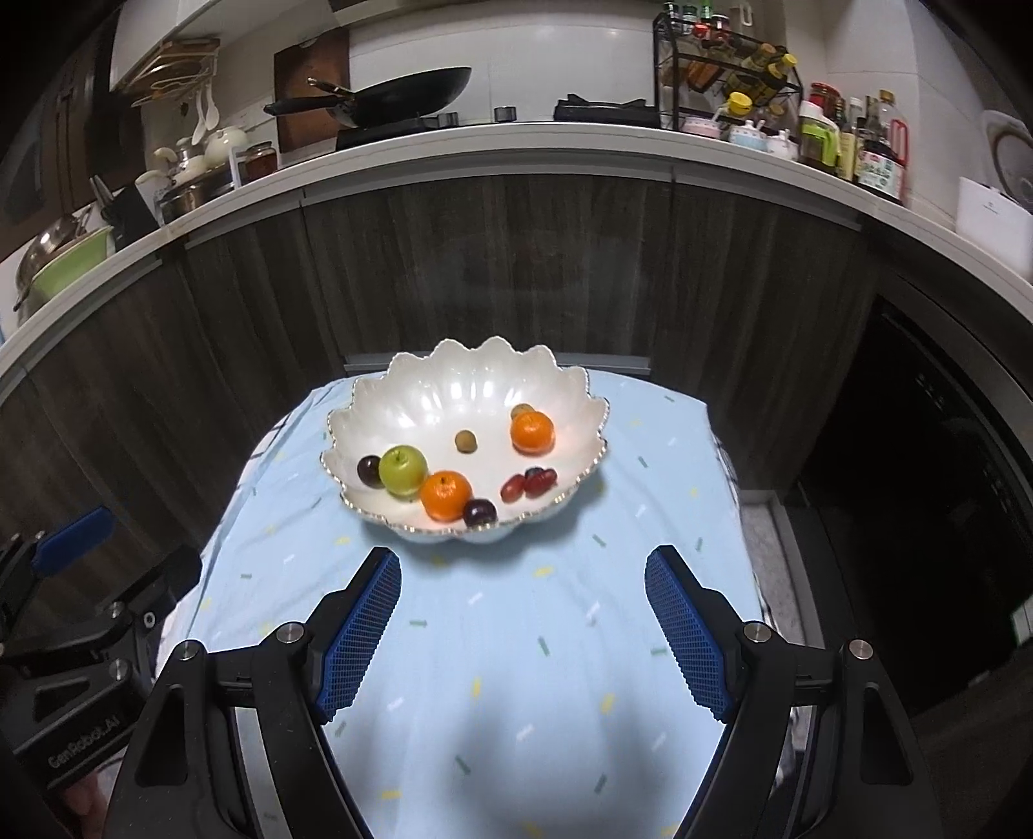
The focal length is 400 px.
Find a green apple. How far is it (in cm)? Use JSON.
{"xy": [403, 464], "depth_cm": 36.4}
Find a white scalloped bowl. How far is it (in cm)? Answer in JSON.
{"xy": [425, 400], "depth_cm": 47.5}
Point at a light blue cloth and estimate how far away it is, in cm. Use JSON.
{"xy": [525, 700], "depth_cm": 24.6}
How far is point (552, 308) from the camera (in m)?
0.620
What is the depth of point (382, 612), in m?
0.098
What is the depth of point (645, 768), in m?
0.196
